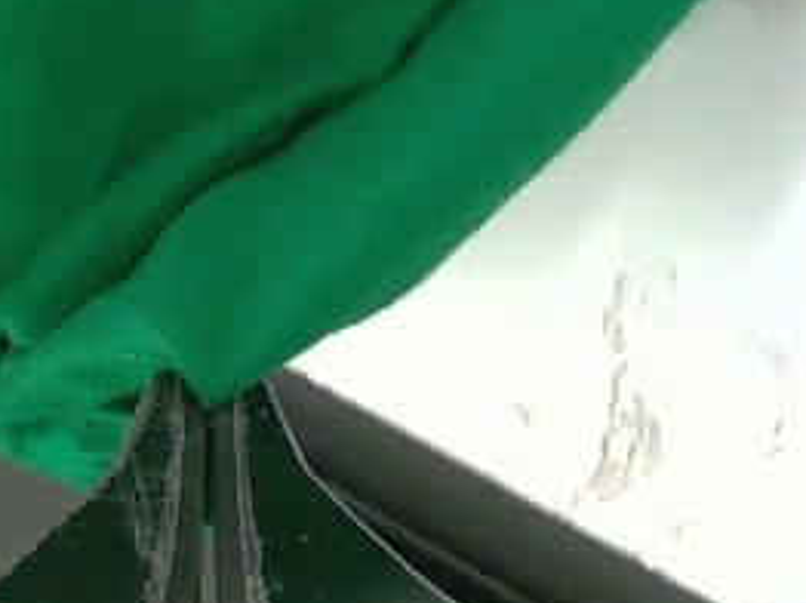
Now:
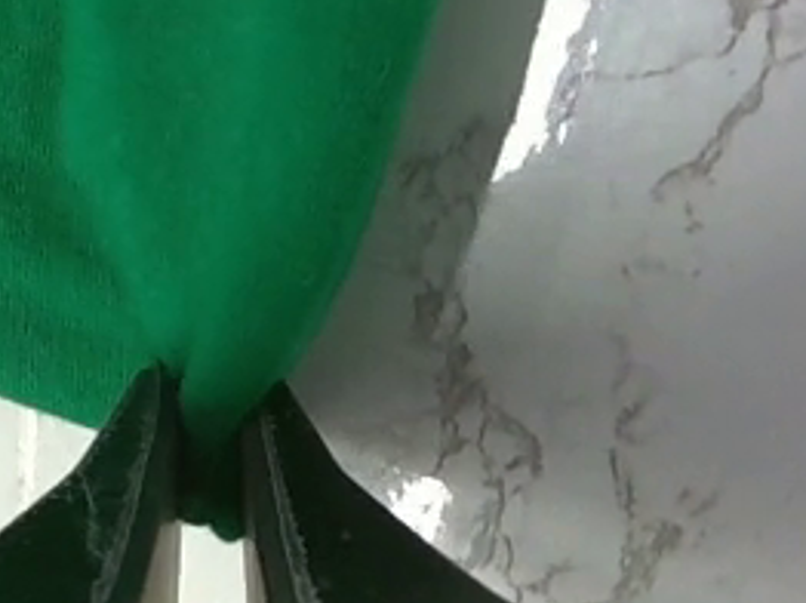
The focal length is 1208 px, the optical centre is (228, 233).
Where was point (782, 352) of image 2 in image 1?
out of view
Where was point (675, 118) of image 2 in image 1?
out of view
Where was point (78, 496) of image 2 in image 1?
on the gripper
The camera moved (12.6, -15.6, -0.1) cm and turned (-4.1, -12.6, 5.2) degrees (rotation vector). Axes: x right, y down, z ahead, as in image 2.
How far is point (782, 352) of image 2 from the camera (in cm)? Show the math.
In image 1: out of view, so can't triangulate
Depth ≈ 11.0 cm
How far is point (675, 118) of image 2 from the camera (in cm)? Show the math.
In image 1: out of view, so can't triangulate
Depth ≈ 10.9 cm
